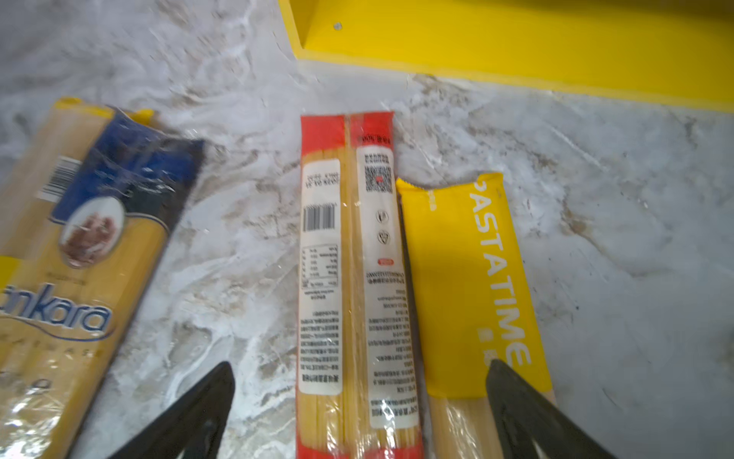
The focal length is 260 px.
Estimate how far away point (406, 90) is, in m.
0.267
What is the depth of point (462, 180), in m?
0.235
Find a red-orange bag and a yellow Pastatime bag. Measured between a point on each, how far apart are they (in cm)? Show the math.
Red-orange bag: at (346, 258), depth ≈ 19.1 cm
Yellow Pastatime bag: at (473, 286), depth ≈ 18.1 cm
Gap across the image ≈ 9.1 cm
Depth gap = 19.1 - 18.1 = 1.0 cm
Distance = √(gap across the image² + depth gap²) = √(9.1² + 1.0²) = 9.2 cm
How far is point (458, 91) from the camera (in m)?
0.264
